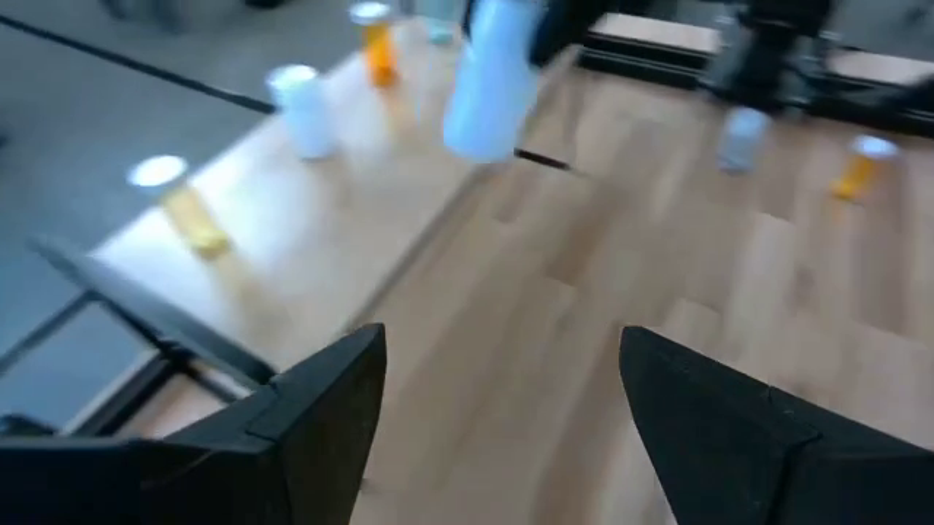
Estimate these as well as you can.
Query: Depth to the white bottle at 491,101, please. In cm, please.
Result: 21.7
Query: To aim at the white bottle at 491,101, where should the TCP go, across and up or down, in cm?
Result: left 0.1, up 5.3
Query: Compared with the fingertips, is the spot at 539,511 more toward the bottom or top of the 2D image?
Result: bottom
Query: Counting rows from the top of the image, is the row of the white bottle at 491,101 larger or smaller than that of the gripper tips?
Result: smaller
